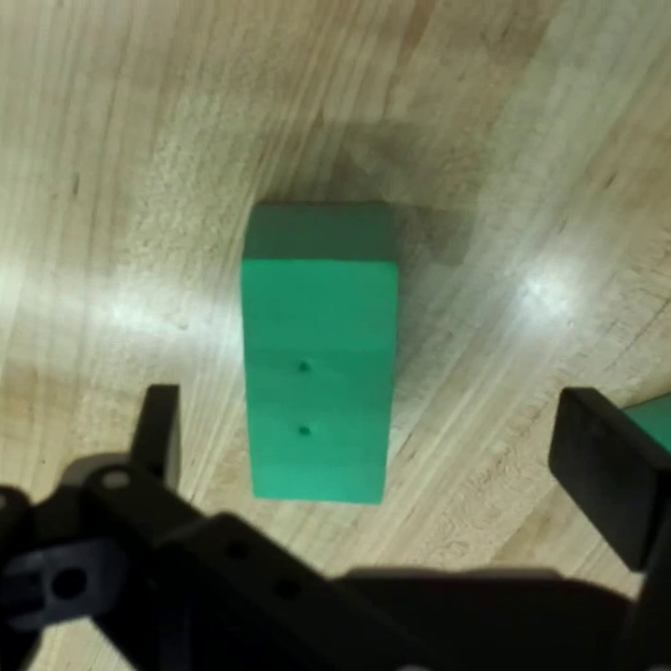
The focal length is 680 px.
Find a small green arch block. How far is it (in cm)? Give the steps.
Location: (321, 392)
Edge pixels: (319, 205), (319, 500)
Span in pixels = 500 - 205 = 295 px
Real span ≈ 8.2 cm
Distance = focal length · real span / span in pixels = 680 · 8.2 / 295 = 18.9 cm
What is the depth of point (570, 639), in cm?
8.3
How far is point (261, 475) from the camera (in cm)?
19.3
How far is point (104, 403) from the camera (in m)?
0.235
